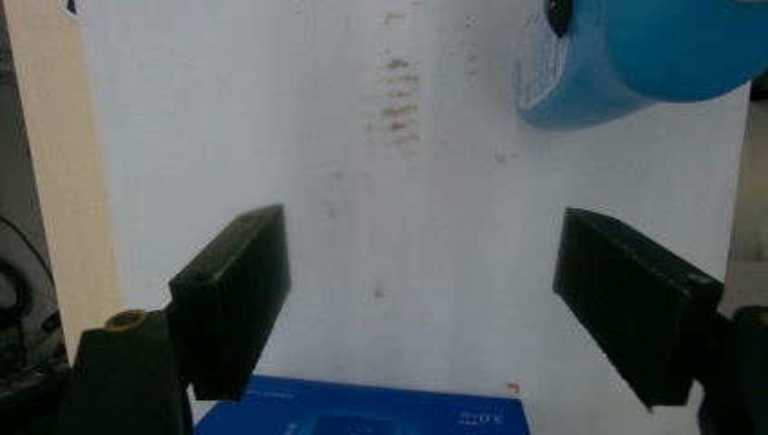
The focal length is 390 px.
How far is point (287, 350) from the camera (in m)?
0.345
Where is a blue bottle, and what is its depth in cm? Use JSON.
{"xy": [616, 55], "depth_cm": 11.1}
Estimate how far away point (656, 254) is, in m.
0.081
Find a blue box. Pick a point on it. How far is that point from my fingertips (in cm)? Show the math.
Where the fingertips would meet: pixel (417, 243), depth ~ 11.4 cm
Blue box: pixel (288, 406), depth ~ 31.1 cm
Ahead = object depth - fingertip depth = 31.1 - 11.4 = 19.7 cm
Right of the fingertips ~ -8.5 cm
Down from the fingertips ~ 14.2 cm
Total distance = sqrt(ahead**2 + right**2 + down**2) = sqrt(19.7**2 + (-8.5)**2 + 14.2**2) = 25.7 cm
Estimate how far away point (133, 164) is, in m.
0.338
